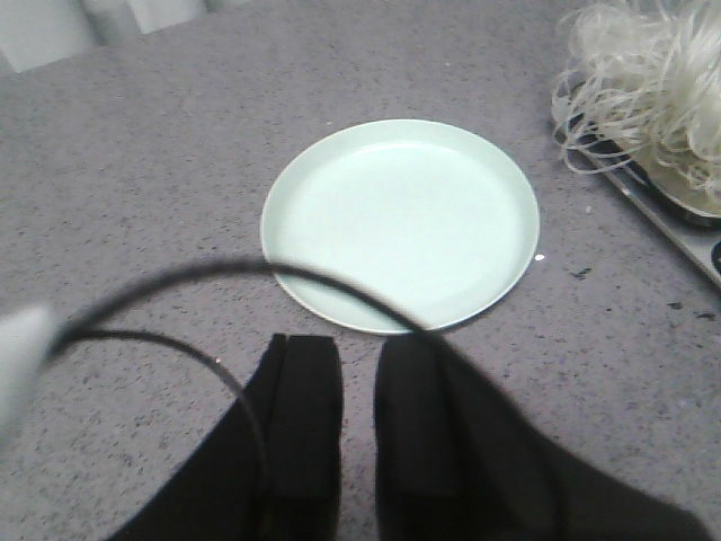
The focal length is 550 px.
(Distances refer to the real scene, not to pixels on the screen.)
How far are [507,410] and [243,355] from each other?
28.0 cm

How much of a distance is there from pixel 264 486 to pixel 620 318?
0.314m

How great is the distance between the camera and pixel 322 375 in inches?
3.75

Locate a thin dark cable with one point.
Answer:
(229, 267)

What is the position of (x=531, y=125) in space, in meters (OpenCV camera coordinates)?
(0.137, -0.097, 0.448)

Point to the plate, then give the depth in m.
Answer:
[400,225], 0.390 m

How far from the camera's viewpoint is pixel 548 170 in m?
0.415

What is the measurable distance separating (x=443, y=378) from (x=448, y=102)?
41.4cm

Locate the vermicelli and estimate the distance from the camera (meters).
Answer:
(653, 79), 0.335 meters

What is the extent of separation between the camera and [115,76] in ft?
1.816

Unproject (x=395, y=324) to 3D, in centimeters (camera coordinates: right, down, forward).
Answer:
(2.1, 4.8, 33.6)

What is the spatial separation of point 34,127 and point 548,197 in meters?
0.457

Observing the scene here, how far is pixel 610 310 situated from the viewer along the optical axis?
0.338 metres

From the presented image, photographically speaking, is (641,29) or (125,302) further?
(125,302)

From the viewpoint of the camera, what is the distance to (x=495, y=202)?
393 mm

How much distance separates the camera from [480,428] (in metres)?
0.079

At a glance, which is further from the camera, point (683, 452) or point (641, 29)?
point (641, 29)

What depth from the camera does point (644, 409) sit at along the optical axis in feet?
0.982

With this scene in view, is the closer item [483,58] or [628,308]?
[628,308]

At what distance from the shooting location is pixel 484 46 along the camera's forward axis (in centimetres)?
52.3
